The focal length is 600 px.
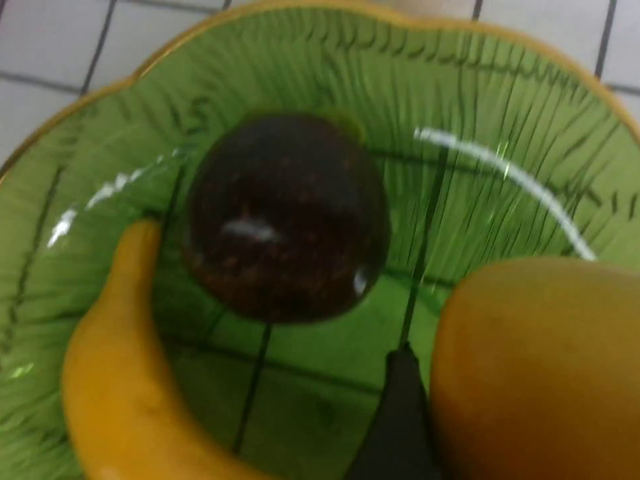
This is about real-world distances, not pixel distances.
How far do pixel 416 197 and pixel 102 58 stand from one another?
0.120m

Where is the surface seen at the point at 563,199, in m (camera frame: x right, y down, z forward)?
(0.069, -0.012, 0.172)

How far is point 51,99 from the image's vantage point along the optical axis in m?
0.214

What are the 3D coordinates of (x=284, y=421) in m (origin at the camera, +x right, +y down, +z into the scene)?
(-0.011, 0.056, 0.187)

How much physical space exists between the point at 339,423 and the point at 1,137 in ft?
0.494

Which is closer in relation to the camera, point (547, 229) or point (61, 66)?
point (547, 229)

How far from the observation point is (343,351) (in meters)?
0.187

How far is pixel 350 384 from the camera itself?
0.186m

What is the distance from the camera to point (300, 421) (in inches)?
7.35

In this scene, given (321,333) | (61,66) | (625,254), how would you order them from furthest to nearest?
(61,66) → (321,333) → (625,254)

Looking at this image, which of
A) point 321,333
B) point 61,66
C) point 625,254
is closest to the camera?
point 625,254

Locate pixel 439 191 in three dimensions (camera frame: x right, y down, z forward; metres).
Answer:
(0.036, -0.015, 0.185)

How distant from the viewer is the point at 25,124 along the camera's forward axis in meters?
0.213

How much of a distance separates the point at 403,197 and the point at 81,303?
0.109 m

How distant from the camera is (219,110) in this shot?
0.195 m

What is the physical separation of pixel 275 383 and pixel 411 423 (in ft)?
0.321

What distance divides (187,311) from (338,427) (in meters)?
0.061

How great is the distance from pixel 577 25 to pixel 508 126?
0.046m

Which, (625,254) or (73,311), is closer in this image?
(625,254)

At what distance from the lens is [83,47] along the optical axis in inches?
8.55

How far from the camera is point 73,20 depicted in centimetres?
22.0

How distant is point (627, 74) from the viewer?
185mm
